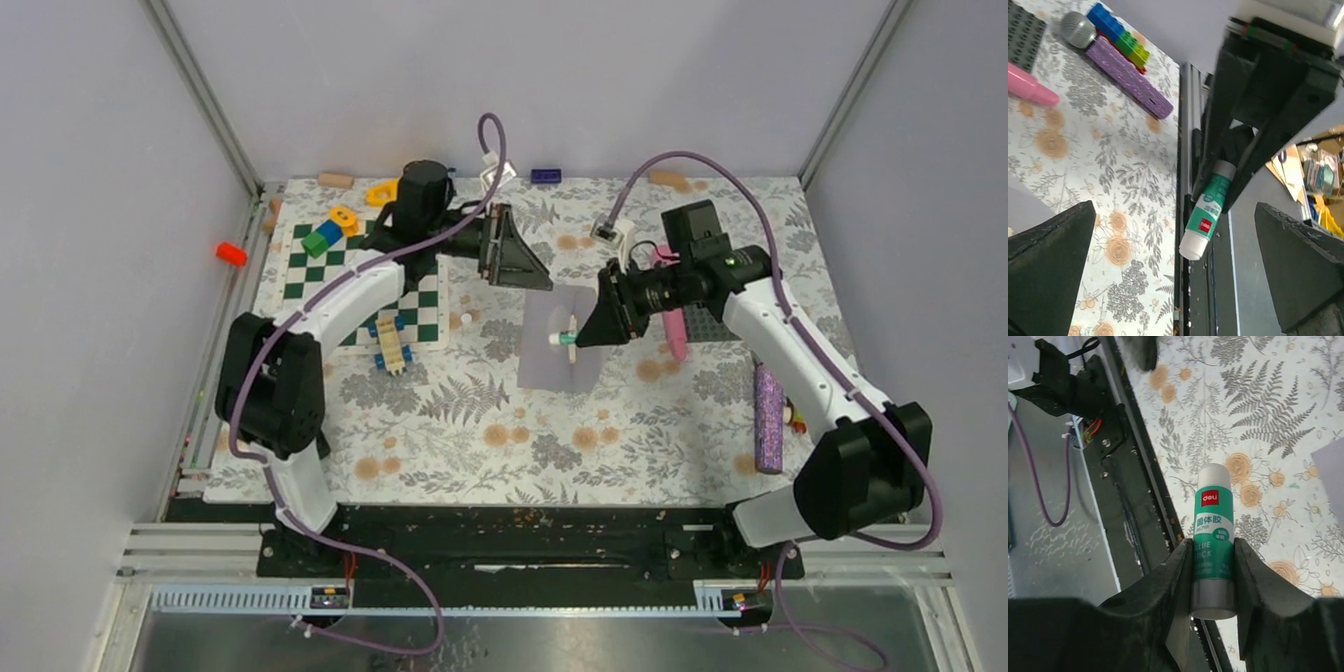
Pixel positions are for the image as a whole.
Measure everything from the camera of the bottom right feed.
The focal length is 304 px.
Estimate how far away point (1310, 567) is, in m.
0.334
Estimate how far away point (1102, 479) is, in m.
0.531
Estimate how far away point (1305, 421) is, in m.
0.348
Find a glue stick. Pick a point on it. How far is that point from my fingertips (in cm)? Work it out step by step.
Where the fingertips would meet: at (1214, 544), depth: about 14.9 cm
Glue stick: at (1213, 539), depth: about 13.5 cm
Ahead = object depth - fingertip depth = 13.5 - 14.9 = -1.4 cm
Right of the fingertips: about 0.0 cm
Down from the fingertips: about -0.4 cm
Distance = sqrt(ahead^2 + right^2 + down^2) = sqrt((-1.4)^2 + 0.0^2 + (-0.4)^2) = 1.5 cm
